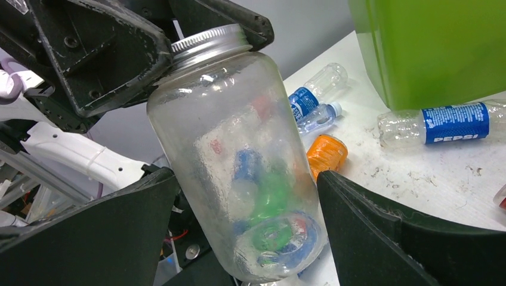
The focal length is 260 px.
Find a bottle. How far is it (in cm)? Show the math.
Location: (468, 121)
Edge pixels: (441, 107), (444, 141)
Span in the image = sqrt((444 - 441)^2 + (141 - 107)^2) = 34 px
Actual span ≈ 5.2 cm
Depth = focal length * actual span / span in the image = 260 * 5.2 / 34 = 39.8 cm
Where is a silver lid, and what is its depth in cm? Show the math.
Location: (222, 40)
Edge pixels: (206, 30), (213, 57)
Span in the image = sqrt((213 - 206)^2 + (57 - 30)^2) = 28 px
Actual span ≈ 1.2 cm
Depth = focal length * actual span / span in the image = 260 * 1.2 / 28 = 11.1 cm
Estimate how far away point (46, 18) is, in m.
0.133
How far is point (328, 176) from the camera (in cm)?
13.3
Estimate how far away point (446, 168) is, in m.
0.386
